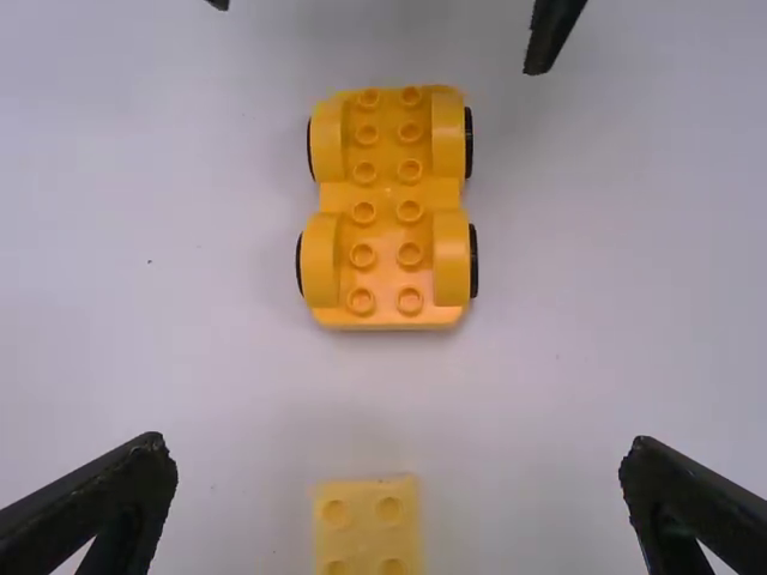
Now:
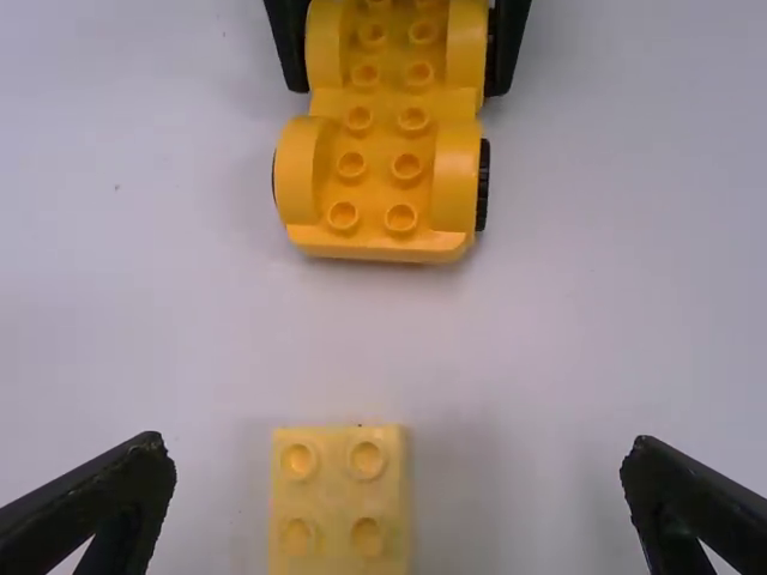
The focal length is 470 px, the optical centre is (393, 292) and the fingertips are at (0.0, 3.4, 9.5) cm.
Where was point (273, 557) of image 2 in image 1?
out of view
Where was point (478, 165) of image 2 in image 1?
[469, 250]
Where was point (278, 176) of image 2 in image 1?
[304, 267]
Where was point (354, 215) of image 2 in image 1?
[369, 299]
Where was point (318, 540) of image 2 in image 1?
out of view
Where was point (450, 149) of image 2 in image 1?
[445, 237]
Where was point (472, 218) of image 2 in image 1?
[467, 294]
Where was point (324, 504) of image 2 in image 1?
[358, 548]
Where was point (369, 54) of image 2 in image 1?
[366, 152]
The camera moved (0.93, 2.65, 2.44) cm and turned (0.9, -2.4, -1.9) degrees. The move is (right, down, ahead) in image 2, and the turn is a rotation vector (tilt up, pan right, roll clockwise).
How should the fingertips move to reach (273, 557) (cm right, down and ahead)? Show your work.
In image 1: out of view, so can't triangulate
Depth by eye: about 10.9 cm
Right of the camera = (x - centre x) * depth / focal length = (273 - 393) * 10.9 / 470 = -2.8 cm
Down from the camera = (y - centre y) * depth / focal length = (557 - 292) * 10.9 / 470 = 6.1 cm
Offset = (right, down, depth) - fingertips = (-2.8, 6.1, 10.9) - (0.0, 3.4, 9.5) = (-2.8, 2.7, 1.4) cm
Between the fingers? no
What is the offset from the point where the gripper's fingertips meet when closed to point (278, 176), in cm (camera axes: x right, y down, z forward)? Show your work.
In image 1: (304, 267)
Lens distortion: small
With the camera's turn undone = (304, 267) rotated by (-0.9, 2.4, 1.9) degrees = (325, 272)
Shift in y = 272 - 176 = 96 px
Pixels from centre = 272 - 292 = -20 px
Depth = (focal length * move down - pixels from centre * move ahead) / shift = (470 * 2.65 - (-20) * 2.44) / 96 = (1245.5 - (-48.8)) / 96 = 1294.3 / 96 = 13.5 cm
Right of the camera = (x - centre x) * depth / focal length = (278 - 393) * 13.5 / 470 = -3.3 cm
Down from the camera = (y - centre y) * depth / focal length = (176 - 292) * 13.5 / 470 = -3.3 cm
Offset = (right, down, depth) - fingertips = (-3.3, -3.3, 13.5) - (0.0, 3.4, 9.5) = (-3.3, -6.7, 4.0) cm
Between the fingers? no
